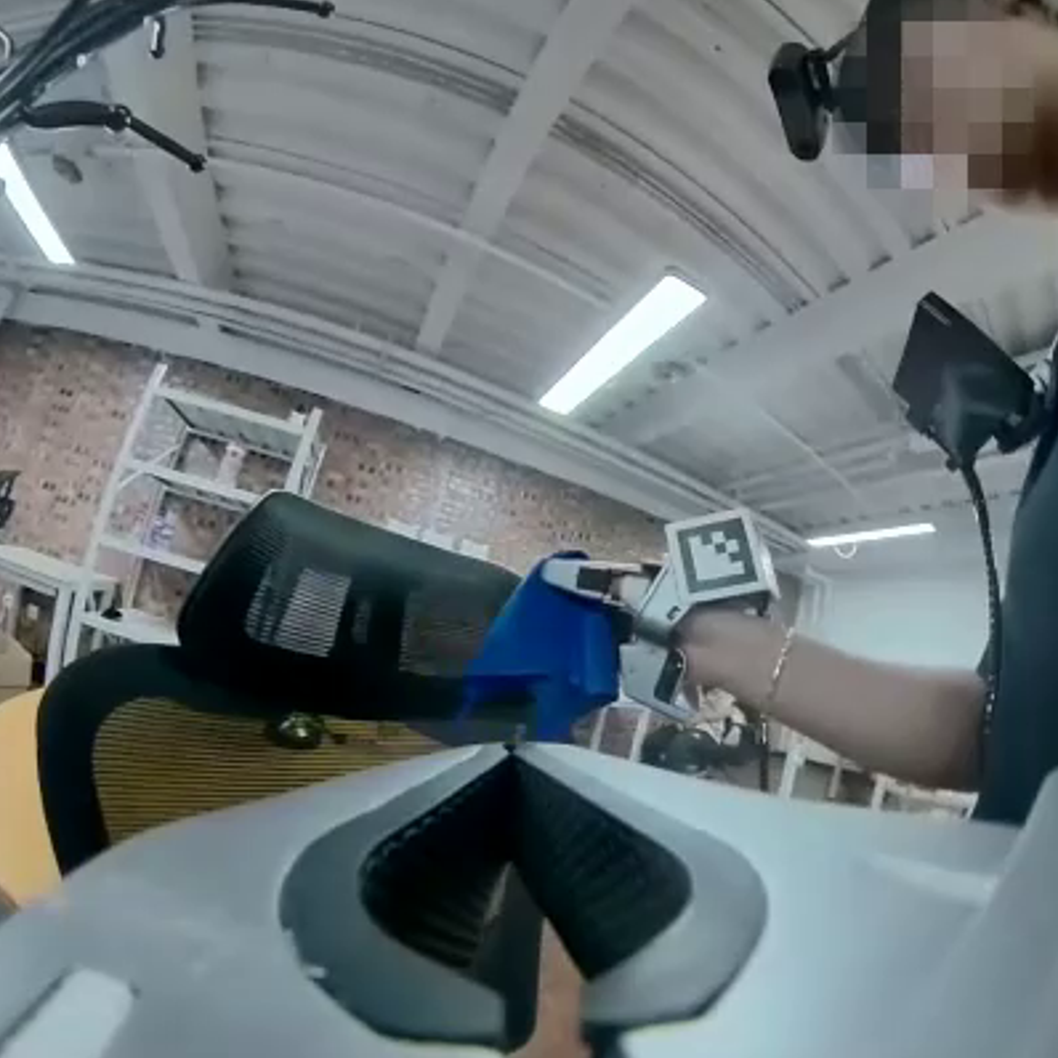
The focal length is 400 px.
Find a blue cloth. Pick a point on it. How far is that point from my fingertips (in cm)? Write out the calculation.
Where the fingertips would meet: at (522, 730), depth ≈ 11.0 cm
Blue cloth: at (551, 647), depth ≈ 35.1 cm
Ahead = object depth - fingertip depth = 35.1 - 11.0 = 24.1 cm
Right of the fingertips ≈ 4.3 cm
Down from the fingertips ≈ 3.8 cm
Total distance = √(ahead² + right² + down²) = √(24.1² + 4.3² + 3.8²) = 24.8 cm
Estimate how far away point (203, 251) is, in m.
1.785
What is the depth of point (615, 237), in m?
1.637
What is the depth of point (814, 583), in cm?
415.1
